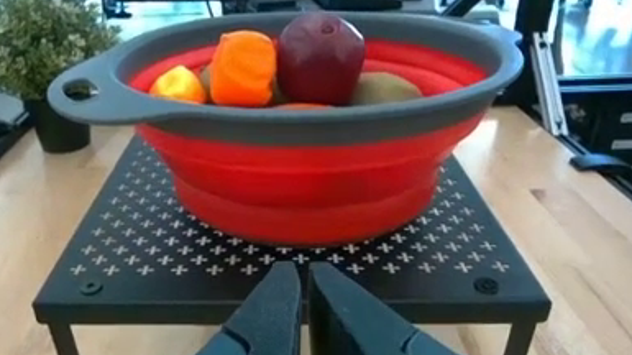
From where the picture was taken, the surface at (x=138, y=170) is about 0.329 m away.
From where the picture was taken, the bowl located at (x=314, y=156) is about 0.202 m away.
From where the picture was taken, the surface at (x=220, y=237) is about 0.264 m away.
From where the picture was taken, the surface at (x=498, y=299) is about 0.229 m away.
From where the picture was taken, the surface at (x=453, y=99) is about 0.195 m away.
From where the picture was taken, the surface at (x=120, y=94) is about 0.204 m away.
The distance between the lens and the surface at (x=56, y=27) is 0.570 m.
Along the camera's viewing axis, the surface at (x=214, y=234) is 0.265 m out.
